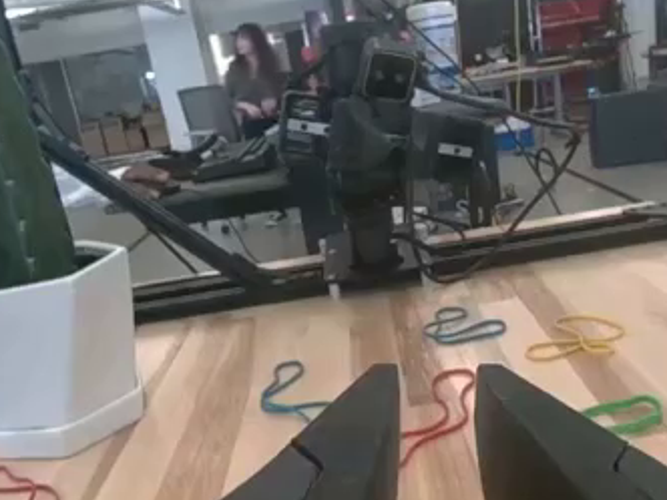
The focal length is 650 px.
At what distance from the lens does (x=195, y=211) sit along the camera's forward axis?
1.305 metres

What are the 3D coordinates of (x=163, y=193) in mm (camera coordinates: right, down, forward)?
(-335, -110, 1331)

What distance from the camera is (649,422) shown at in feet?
1.353

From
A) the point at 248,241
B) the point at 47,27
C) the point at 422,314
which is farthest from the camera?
the point at 47,27

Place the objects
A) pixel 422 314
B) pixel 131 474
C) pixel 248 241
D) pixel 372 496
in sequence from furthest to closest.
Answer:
pixel 248 241
pixel 422 314
pixel 131 474
pixel 372 496

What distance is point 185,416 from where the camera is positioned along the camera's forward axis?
0.540 meters

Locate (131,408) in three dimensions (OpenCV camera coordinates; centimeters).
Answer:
(-16.5, 13.1, 54.4)

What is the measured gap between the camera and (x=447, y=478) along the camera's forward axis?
0.397m

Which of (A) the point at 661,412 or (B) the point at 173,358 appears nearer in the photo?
(A) the point at 661,412

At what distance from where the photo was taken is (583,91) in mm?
4347

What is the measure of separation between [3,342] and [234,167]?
37.31 inches

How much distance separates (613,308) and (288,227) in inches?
33.41

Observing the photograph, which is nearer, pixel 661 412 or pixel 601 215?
pixel 661 412

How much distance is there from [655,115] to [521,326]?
15.136 feet

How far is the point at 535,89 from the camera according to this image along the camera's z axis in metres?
4.337

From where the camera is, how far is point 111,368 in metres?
0.526

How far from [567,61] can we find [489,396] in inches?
184.00

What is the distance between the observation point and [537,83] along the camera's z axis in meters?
4.336

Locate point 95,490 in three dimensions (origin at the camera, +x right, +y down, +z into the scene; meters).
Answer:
(-0.164, 0.167, 0.455)

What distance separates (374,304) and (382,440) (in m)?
0.639

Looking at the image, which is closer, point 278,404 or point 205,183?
point 278,404

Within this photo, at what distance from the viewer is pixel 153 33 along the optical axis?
4316 millimetres

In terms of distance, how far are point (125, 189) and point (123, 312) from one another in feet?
0.816
